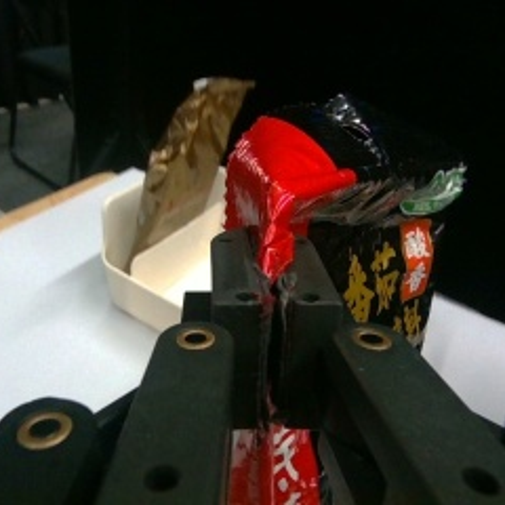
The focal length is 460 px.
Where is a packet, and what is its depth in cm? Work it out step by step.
Position in the image: (190, 148)
Edges: (150, 245), (218, 78)
Span in pixels = sqrt((218 - 150)**2 + (245 - 78)**2) = 180 px
Physical span ~ 13.6 cm
Depth = focal length * physical span / span in pixels = 460 * 13.6 / 180 = 34.8 cm
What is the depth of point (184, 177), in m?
0.34
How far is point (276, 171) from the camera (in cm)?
10.5
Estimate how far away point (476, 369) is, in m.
0.39
